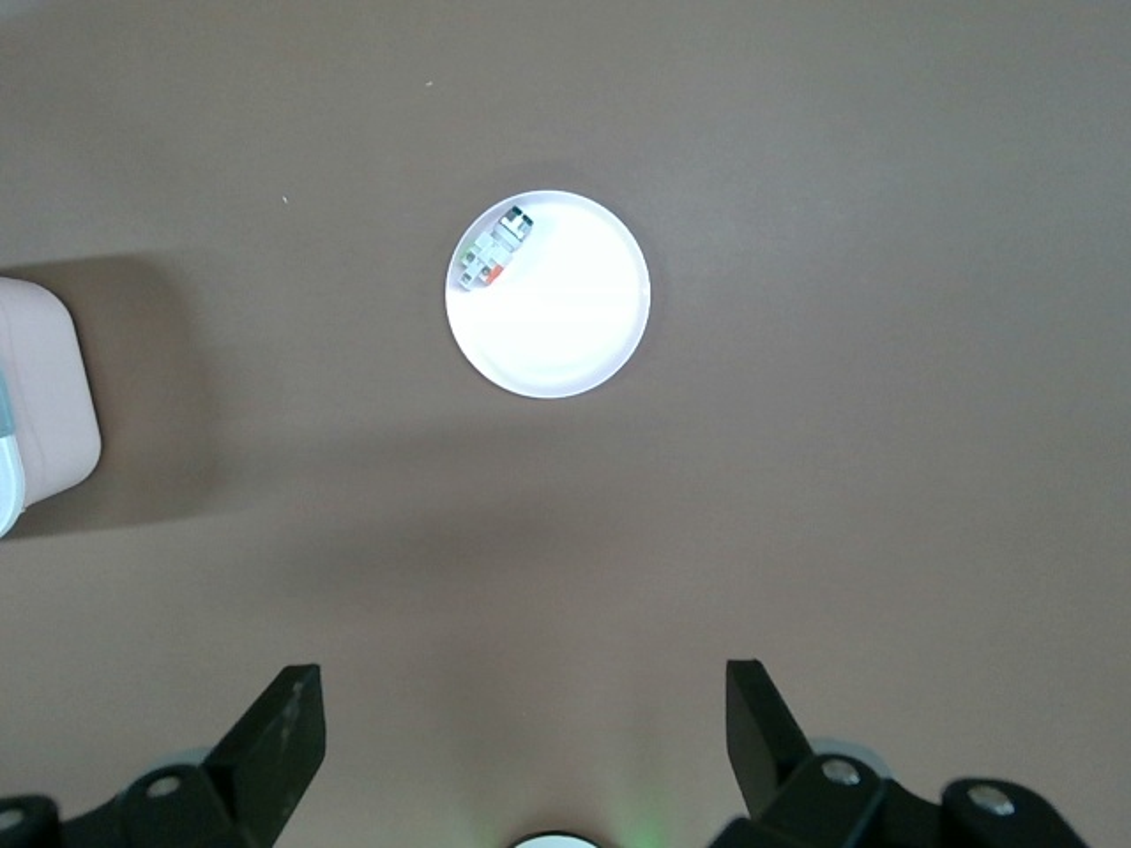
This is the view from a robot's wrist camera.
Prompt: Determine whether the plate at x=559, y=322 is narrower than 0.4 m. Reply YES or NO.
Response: YES

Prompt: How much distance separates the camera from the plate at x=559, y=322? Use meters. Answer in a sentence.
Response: Its depth is about 0.635 m.

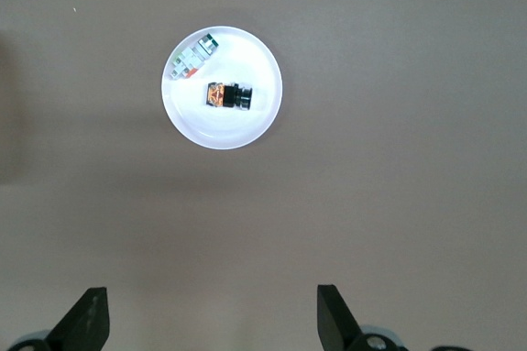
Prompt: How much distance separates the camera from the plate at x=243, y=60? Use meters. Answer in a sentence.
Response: Its depth is about 0.541 m.

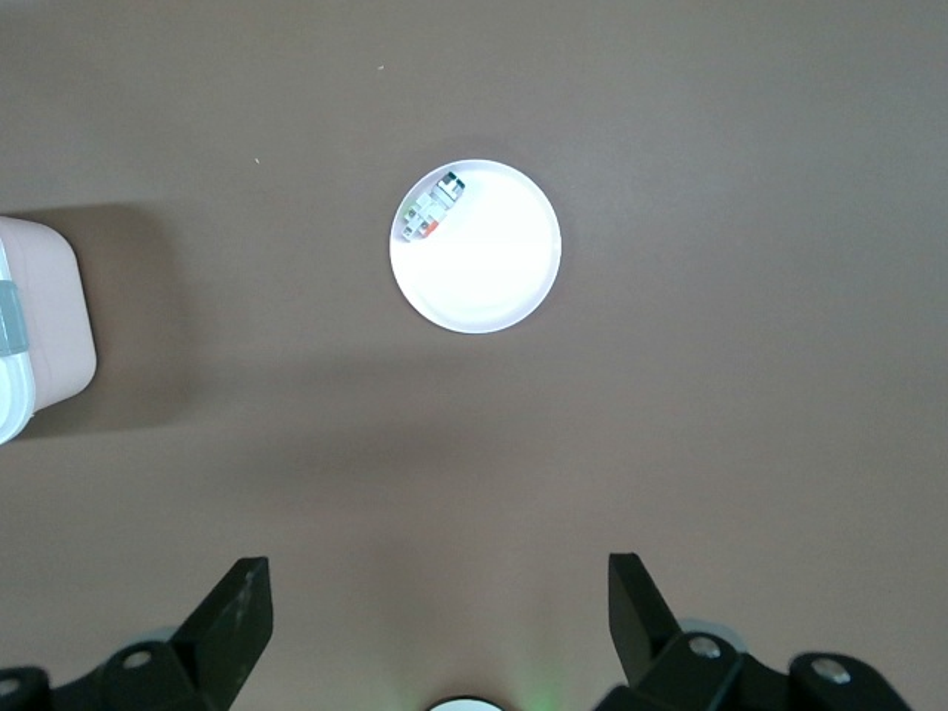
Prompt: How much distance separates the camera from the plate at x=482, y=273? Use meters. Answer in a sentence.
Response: Its depth is about 0.636 m.

